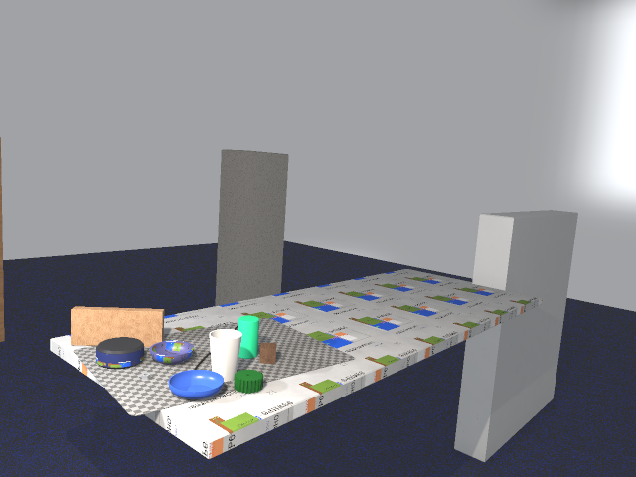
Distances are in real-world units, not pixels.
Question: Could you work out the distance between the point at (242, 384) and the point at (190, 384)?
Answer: approximately 10 centimetres

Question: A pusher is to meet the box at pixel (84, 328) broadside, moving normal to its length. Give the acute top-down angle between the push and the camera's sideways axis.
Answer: approximately 83 degrees

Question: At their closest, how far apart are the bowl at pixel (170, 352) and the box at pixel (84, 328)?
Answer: approximately 4 centimetres

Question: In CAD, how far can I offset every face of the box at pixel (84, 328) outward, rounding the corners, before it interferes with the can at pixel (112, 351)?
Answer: approximately 4 centimetres

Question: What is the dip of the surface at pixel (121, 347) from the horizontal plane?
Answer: approximately 2 degrees

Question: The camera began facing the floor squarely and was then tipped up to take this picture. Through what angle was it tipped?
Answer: approximately 82 degrees

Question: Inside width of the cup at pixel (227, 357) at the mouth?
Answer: approximately 5 centimetres

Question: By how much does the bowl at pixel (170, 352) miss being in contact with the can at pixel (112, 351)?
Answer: approximately 1 centimetre

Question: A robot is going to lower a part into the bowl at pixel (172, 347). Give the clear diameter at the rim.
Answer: approximately 8 centimetres

